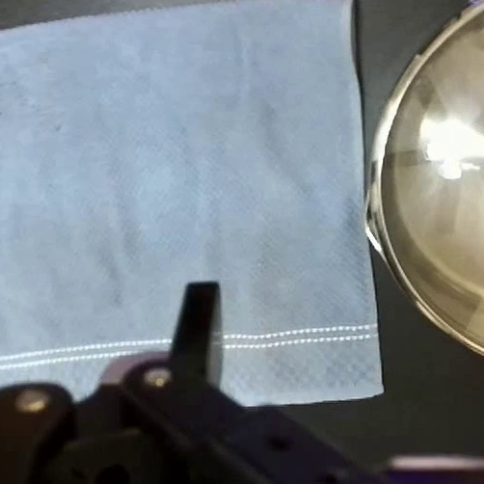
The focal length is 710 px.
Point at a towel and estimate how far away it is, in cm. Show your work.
Pixel: (114, 157)
Edge pixels: (90, 18), (118, 356)
Size in pixels = √((118 - 90)² + (356 - 18)²) = 339 px
Actual size ≈ 28.4 cm
Distance from the camera = focal length × actual size / size in pixels = 710 × 28.4 / 339 = 59.5 cm
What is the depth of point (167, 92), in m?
0.56
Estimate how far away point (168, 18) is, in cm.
54.8
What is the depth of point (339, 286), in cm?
57.9
